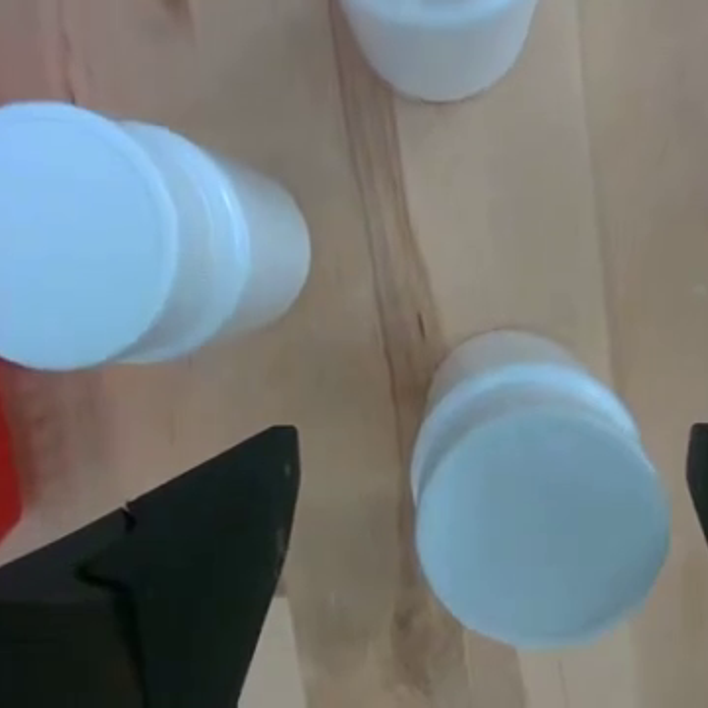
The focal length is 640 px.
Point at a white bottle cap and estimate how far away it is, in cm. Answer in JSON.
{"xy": [537, 484], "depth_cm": 8.9}
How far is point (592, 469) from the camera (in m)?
0.089
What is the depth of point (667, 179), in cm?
15.1
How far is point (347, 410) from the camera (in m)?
0.160
